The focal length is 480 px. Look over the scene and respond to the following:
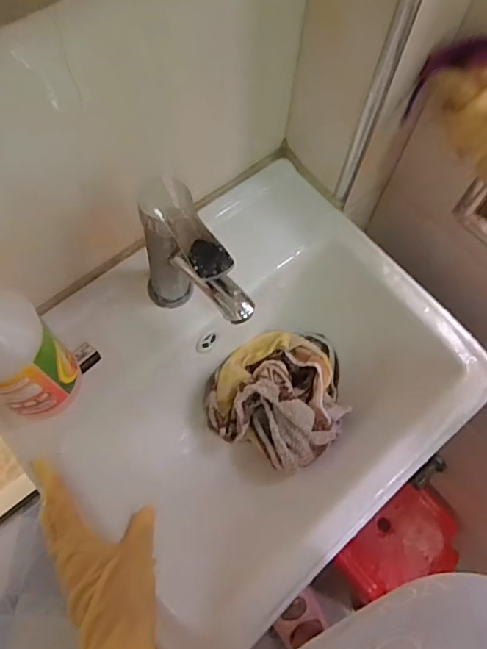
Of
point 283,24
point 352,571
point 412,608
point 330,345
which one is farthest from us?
point 352,571

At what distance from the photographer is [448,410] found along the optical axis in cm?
48.6

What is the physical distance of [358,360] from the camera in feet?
1.903

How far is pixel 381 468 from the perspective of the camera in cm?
46.2

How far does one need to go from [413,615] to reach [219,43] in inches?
17.03

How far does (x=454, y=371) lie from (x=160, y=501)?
1.121 ft

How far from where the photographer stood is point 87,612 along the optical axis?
365 millimetres

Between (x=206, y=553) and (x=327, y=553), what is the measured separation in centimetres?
14.6

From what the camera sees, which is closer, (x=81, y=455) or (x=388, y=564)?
(x=81, y=455)

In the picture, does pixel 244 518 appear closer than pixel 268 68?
No

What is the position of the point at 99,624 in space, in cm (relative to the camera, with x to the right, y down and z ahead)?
(-11.0, 22.9, 36.0)

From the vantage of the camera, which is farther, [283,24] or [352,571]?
[352,571]

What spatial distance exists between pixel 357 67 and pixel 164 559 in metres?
0.508

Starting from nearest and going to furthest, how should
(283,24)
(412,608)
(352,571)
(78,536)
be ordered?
1. (412,608)
2. (78,536)
3. (283,24)
4. (352,571)

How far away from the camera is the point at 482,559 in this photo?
1061 millimetres

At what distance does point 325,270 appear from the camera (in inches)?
23.27

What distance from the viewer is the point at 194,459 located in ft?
1.783

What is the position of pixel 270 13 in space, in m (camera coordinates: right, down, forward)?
(0.024, -0.269, 0.425)

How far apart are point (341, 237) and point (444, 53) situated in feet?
0.675

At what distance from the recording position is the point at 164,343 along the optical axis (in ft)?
1.703

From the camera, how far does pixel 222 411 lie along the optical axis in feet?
1.789

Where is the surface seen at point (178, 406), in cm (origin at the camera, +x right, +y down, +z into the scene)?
(-7.4, 9.3, 54.5)

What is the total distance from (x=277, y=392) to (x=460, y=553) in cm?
86.1
